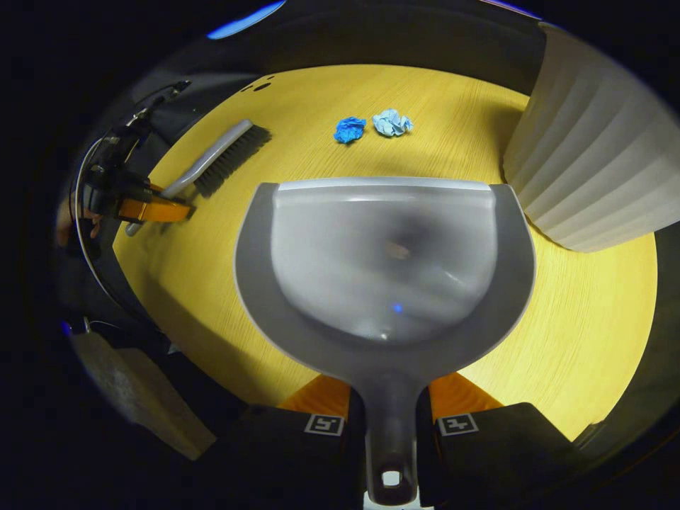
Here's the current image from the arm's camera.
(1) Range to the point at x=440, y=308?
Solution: ~5.5 in
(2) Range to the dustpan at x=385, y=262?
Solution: ~6.3 in
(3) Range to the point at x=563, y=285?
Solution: ~5.8 in
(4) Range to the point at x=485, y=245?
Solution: ~5.7 in
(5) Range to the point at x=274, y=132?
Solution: ~12.4 in
